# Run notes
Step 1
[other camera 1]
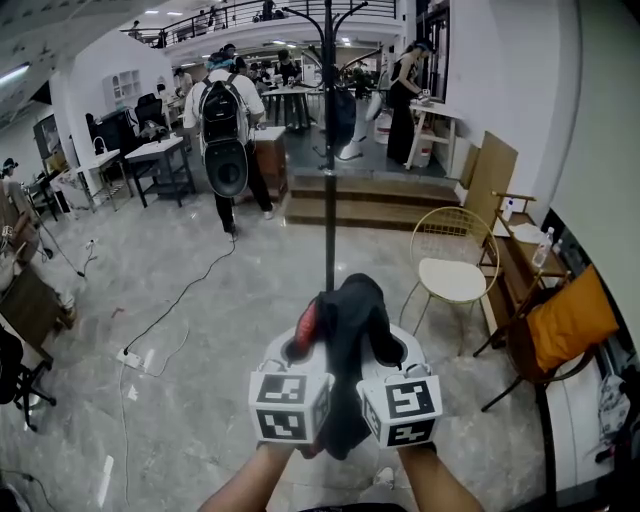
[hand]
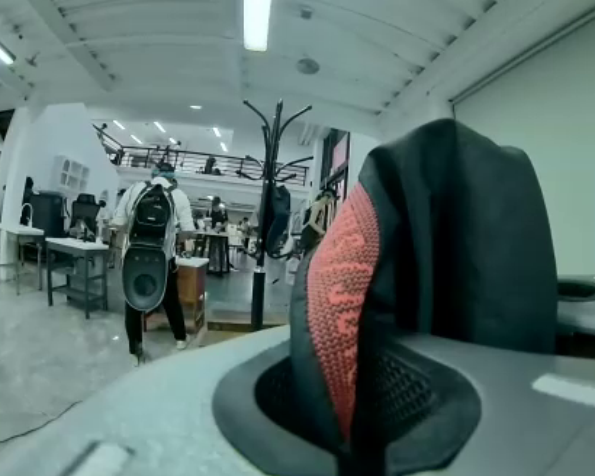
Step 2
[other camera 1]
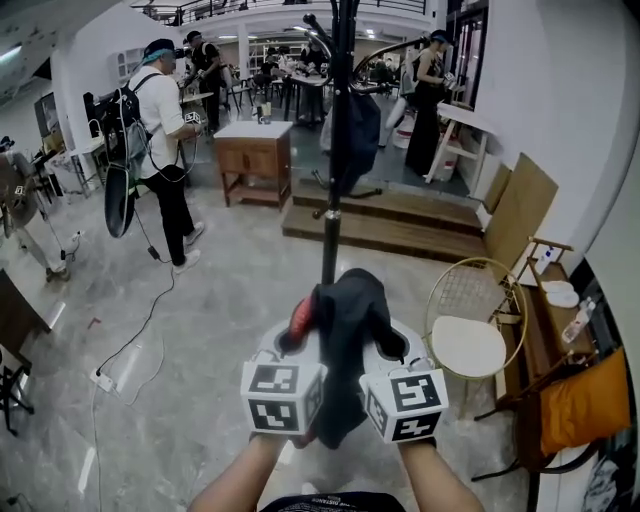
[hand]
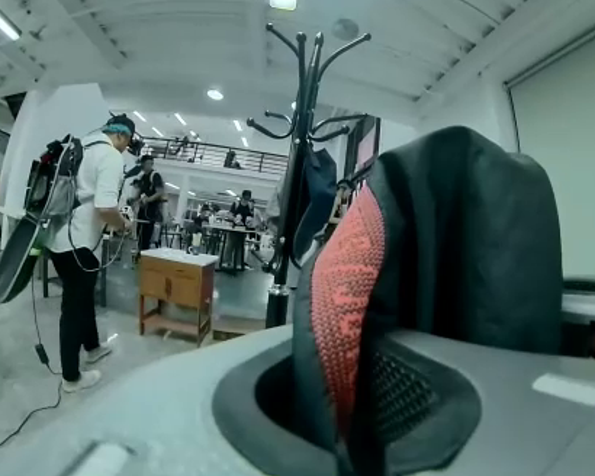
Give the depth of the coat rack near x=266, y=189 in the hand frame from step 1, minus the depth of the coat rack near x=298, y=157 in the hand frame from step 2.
0.39 meters
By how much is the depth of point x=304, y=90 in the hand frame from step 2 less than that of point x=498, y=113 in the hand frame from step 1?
0.61 meters
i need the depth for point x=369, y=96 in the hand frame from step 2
approx. 2.12 meters
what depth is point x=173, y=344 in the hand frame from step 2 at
approx. 1.79 meters
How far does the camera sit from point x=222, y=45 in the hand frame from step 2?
approx. 1.73 meters
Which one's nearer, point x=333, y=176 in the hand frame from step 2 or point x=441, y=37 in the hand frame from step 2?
point x=333, y=176 in the hand frame from step 2
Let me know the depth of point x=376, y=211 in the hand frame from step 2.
approx. 0.09 meters
